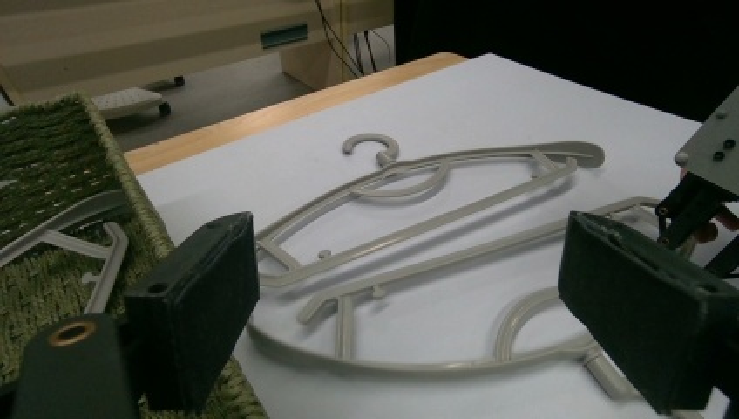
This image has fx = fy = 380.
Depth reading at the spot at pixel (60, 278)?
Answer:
Its depth is about 11.2 in.
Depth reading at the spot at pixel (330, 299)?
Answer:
Its depth is about 11.0 in.
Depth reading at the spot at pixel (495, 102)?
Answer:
Its depth is about 21.2 in.
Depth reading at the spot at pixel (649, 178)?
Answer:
Its depth is about 15.8 in.
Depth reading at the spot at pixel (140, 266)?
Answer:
Its depth is about 11.6 in.
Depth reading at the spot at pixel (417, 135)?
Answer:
Its depth is about 18.3 in.
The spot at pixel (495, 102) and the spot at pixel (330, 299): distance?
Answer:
I'd say 15.7 in.
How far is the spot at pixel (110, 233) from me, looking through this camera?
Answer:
Depth: 11.7 in.
